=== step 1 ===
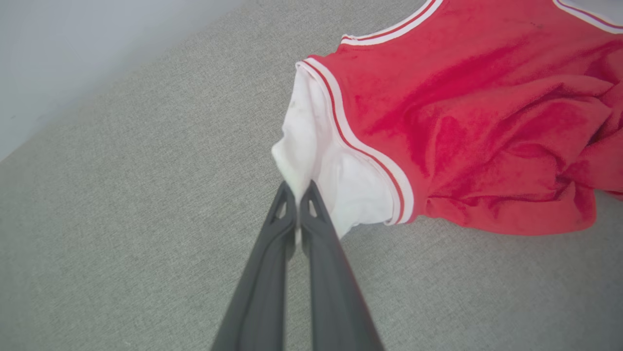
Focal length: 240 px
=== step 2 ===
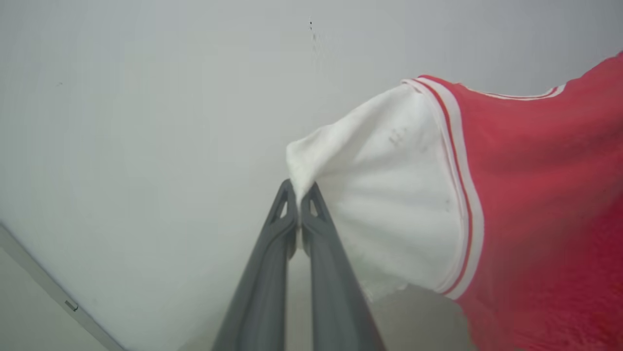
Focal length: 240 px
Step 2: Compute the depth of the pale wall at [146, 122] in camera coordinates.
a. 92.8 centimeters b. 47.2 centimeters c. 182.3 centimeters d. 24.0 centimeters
b.
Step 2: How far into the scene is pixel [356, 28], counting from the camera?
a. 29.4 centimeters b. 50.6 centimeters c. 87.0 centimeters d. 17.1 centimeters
b.
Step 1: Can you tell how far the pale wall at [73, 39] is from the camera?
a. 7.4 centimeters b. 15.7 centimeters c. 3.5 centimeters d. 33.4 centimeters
d.
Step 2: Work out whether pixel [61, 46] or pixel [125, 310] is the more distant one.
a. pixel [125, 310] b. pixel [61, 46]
a.
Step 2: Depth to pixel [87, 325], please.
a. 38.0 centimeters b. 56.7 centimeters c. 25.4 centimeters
b.
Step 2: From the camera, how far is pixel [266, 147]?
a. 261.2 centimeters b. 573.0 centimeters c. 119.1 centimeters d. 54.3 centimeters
d.
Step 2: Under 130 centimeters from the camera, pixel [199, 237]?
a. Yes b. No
a.
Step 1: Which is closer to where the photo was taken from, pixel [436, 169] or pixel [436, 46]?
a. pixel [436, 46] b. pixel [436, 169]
b.
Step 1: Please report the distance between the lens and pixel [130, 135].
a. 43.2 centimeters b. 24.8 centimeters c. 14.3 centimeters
b.
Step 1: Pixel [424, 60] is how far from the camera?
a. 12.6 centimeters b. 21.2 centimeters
b.
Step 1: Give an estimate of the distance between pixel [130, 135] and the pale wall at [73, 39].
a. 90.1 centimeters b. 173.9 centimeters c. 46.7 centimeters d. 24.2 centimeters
d.
